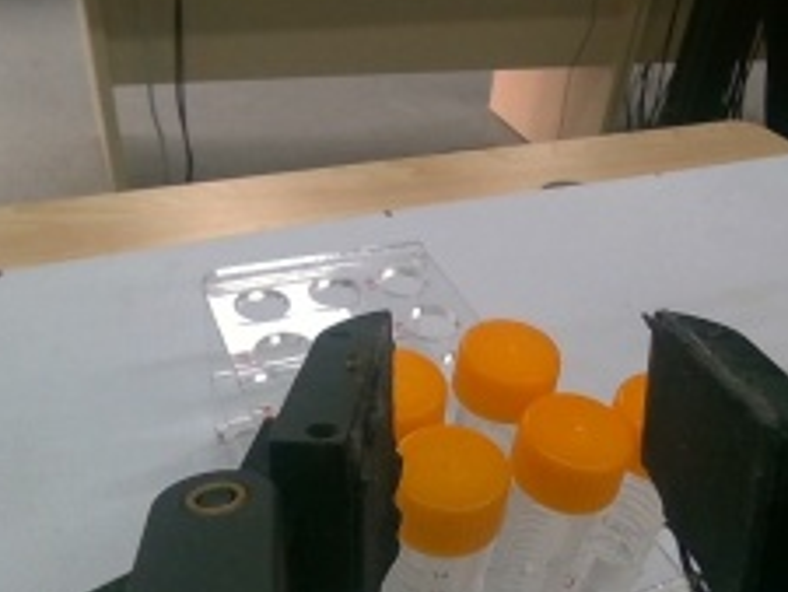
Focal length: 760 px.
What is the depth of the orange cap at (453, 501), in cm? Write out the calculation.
Real span ≈ 2.1 cm
Endpoints: (453, 429), (453, 555)
Apparent span = 555 - 429 = 126 px
Distance = focal length * real span / apparent span = 760 * 2.1 / 126 = 12.7 cm
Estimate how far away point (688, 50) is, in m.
1.474
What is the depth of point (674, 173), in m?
0.517
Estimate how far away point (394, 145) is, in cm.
208.7
